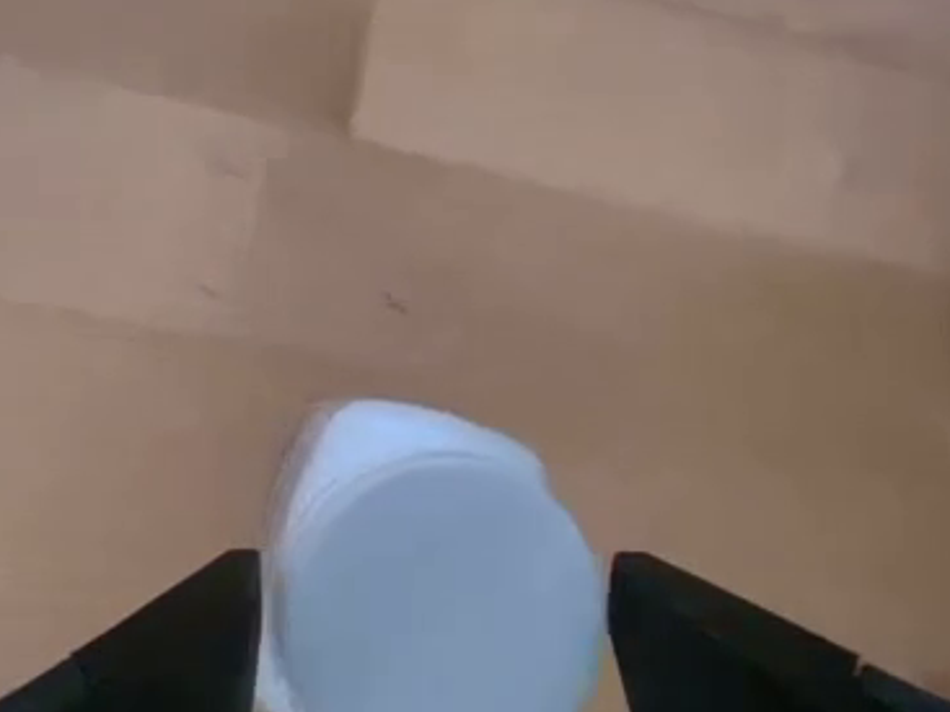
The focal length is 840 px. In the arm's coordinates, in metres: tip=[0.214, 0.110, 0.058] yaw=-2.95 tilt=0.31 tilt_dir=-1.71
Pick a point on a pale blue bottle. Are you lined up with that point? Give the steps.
Pale blue bottle: pixel (433, 594)
Where the gripper would land: (446, 581)
Offset right in the picture ≈ -0.004 m
Offset up in the picture ≈ 0.002 m
Picture right, in the arm's axes = (cos(yaw), sin(yaw)) = (cos(-2.95), sin(-2.95)) = (-0.982, -0.190)
Picture up, in the arm's axes = (-sin(yaw), cos(yaw)) = (0.190, -0.982)
Move = offset right * picture right + offset up * picture up = -0.004 * (-0.982, -0.190) + 0.002 * (0.190, -0.982) = (0.004, -0.001) m
Goal = tip + move = (0.214, 0.110) + (0.004, -0.001) = (0.218, 0.109) m
Distance to move = sqrt(0.004^2 + (-0.001)^2) = 0.004 m
Lined up (within 0.02 m)? 0.004 < 0.02, so yes
